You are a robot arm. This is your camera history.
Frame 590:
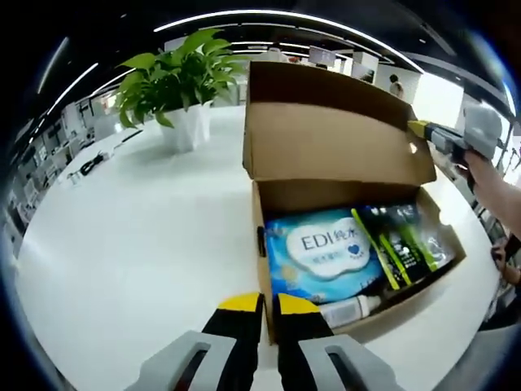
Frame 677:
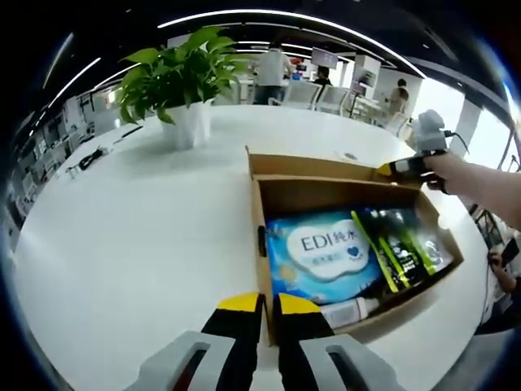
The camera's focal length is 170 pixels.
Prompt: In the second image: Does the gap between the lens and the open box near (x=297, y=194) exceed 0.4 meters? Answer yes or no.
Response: no

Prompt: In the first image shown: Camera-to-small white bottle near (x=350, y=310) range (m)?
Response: 0.141

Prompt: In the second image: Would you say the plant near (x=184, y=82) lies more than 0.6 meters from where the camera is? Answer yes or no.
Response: no

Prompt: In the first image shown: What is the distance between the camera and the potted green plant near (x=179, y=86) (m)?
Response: 0.268

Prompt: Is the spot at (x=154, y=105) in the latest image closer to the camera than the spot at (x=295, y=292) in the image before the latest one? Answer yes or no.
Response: no

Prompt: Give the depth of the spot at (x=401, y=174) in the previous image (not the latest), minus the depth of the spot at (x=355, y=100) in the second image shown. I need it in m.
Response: -2.488

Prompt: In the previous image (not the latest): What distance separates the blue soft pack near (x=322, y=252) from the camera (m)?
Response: 0.183

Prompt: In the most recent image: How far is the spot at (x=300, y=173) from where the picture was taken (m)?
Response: 0.341

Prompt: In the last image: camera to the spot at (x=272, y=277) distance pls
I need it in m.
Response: 0.163

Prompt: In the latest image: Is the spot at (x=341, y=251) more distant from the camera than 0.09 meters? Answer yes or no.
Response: yes

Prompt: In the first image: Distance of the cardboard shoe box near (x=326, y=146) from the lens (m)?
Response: 0.202

